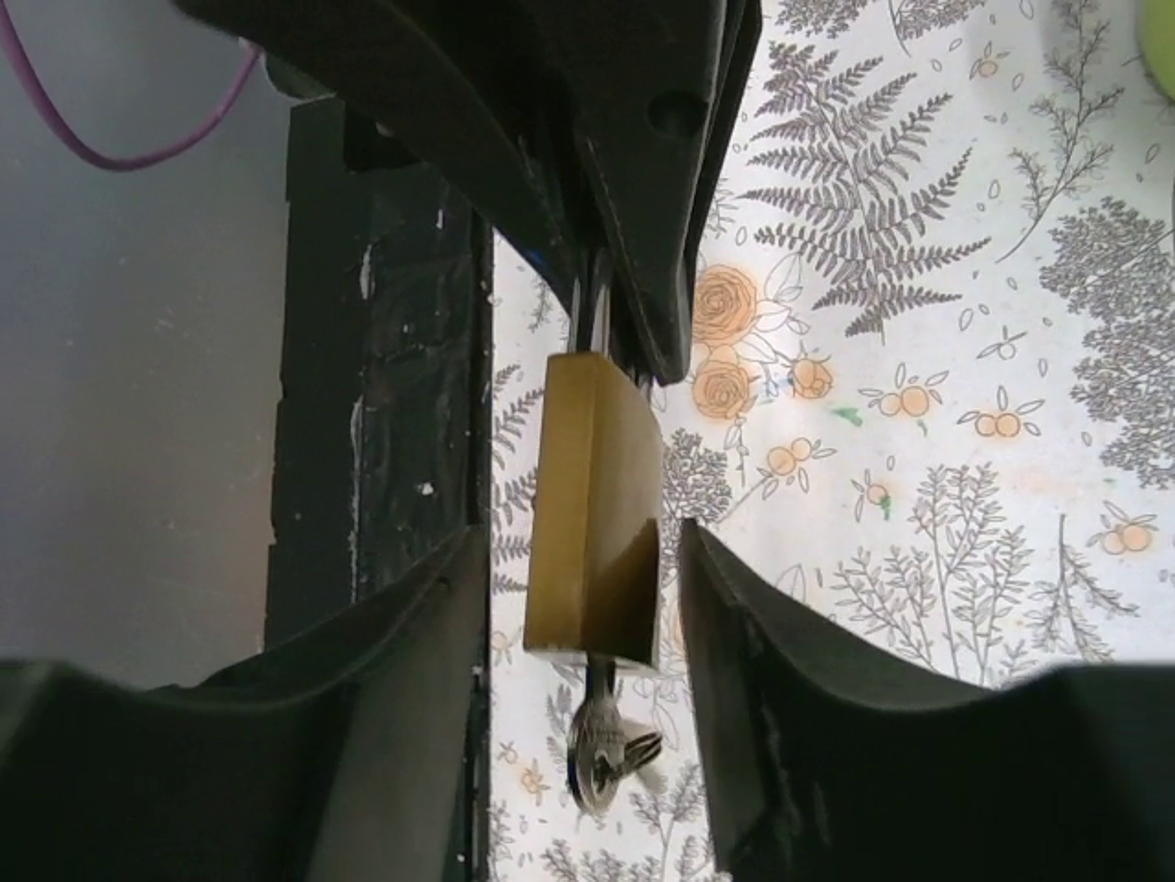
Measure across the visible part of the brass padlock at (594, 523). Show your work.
Physical size: about 4.4 cm
Endpoints: (590, 653), (601, 356)
Size in pixels = sqrt((601 - 590)^2 + (653 - 356)^2) = 297 px
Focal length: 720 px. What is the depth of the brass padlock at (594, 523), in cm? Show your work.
Distance = focal length * physical size / size in pixels = 720 * 4.4 / 297 = 10.7 cm
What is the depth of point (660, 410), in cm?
33.8
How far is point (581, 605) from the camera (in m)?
0.097
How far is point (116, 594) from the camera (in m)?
0.420
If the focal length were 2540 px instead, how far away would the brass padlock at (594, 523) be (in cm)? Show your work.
Distance = focal length * physical size / size in pixels = 2540 * 4.4 / 297 = 37.6 cm
